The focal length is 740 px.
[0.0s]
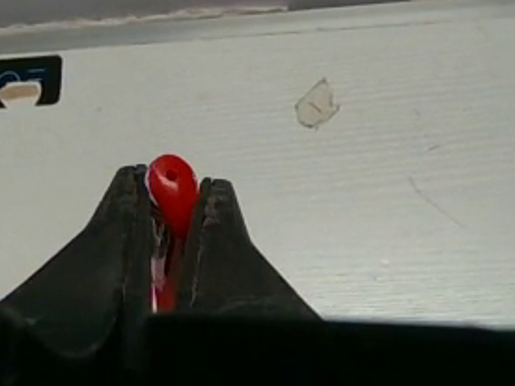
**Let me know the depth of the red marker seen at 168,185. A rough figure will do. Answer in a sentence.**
Seen from the camera, the red marker seen at 168,185 lies at a depth of 131 millimetres.

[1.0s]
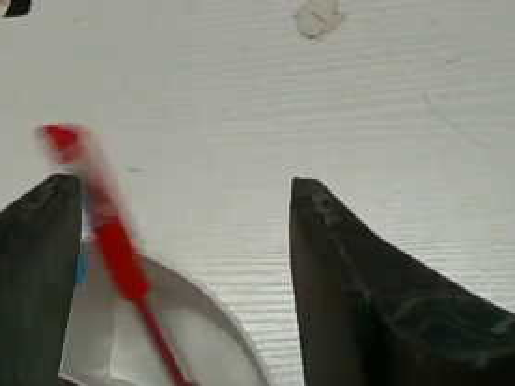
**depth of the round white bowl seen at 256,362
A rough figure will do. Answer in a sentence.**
The depth at the round white bowl seen at 256,362 is 327 millimetres.

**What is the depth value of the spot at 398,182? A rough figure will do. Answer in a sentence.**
From the viewpoint of this photo, the spot at 398,182 is 350 millimetres away.

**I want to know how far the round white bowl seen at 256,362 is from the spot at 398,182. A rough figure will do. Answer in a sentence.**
The round white bowl seen at 256,362 and the spot at 398,182 are 106 millimetres apart.

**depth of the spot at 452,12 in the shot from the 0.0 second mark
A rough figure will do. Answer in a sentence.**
The spot at 452,12 in the shot from the 0.0 second mark is at a depth of 459 millimetres.

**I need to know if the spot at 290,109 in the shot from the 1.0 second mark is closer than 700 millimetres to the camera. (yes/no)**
Yes

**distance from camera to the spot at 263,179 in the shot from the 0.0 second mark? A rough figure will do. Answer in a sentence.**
The spot at 263,179 in the shot from the 0.0 second mark sits 415 millimetres from the camera.

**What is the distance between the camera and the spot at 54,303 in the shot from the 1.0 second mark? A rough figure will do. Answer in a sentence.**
The range from the camera to the spot at 54,303 in the shot from the 1.0 second mark is 110 millimetres.

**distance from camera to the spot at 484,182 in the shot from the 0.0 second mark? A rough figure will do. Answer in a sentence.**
By my estimate, the spot at 484,182 in the shot from the 0.0 second mark is 411 millimetres from the camera.

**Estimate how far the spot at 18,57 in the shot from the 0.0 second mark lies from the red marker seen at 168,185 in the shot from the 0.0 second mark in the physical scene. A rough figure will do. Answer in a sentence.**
As the crow flies, the red marker seen at 168,185 in the shot from the 0.0 second mark to the spot at 18,57 in the shot from the 0.0 second mark is 355 millimetres.

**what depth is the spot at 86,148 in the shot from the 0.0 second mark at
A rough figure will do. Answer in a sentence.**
The spot at 86,148 in the shot from the 0.0 second mark sits 424 millimetres from the camera.

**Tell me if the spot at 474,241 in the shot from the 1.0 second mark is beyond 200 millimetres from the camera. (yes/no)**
Yes

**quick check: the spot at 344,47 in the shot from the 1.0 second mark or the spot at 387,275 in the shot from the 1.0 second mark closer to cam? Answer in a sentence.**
Comparing the spot at 344,47 in the shot from the 1.0 second mark and the spot at 387,275 in the shot from the 1.0 second mark, the smaller distance from the camera belongs to the spot at 387,275 in the shot from the 1.0 second mark.

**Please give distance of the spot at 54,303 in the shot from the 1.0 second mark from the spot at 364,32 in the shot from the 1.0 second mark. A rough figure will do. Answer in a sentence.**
The 3D distance between the spot at 54,303 in the shot from the 1.0 second mark and the spot at 364,32 in the shot from the 1.0 second mark comes to 293 millimetres.

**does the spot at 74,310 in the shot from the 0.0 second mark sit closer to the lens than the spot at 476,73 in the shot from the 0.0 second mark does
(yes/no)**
Yes

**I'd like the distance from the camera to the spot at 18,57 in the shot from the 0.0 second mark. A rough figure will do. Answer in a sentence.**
The distance from the camera to the spot at 18,57 in the shot from the 0.0 second mark is 447 millimetres.

